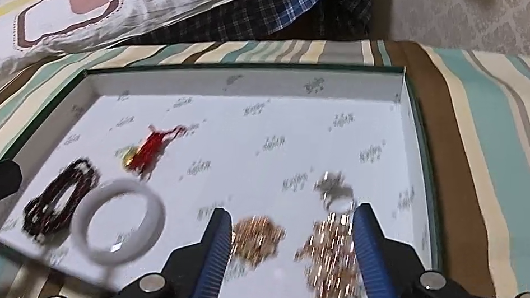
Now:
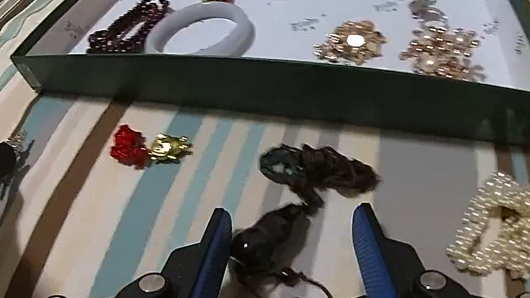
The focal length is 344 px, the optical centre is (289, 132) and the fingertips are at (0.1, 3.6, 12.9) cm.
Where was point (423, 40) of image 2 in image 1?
[319, 240]
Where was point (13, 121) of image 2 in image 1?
out of view
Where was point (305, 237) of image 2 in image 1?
out of view
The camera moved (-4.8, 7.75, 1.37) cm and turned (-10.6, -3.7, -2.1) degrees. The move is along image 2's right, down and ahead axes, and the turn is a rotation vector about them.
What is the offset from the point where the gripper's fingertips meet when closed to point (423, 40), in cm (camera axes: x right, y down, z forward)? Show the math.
Match in image 1: (319, 240)
Lens distortion: too large to triangulate
Estimated depth: about 17.7 cm
Right of the camera: about 7.5 cm
Down from the camera: about -5.2 cm
From the fingertips = (right, down, depth) - fingertips = (7.5, -5.2, 17.7) - (0.1, 3.6, 12.9) = (7.4, -8.8, 4.8) cm
Between the fingers? no
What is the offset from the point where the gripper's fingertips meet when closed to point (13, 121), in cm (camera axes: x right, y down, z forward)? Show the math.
Match in image 1: out of view, so can't triangulate
Estimated depth: about 19.0 cm
Right of the camera: about -20.1 cm
Down from the camera: about -0.8 cm
From the fingertips = (right, down, depth) - fingertips = (-20.1, -0.8, 19.0) - (0.1, 3.6, 12.9) = (-20.2, -4.4, 6.1) cm
Between the fingers? no
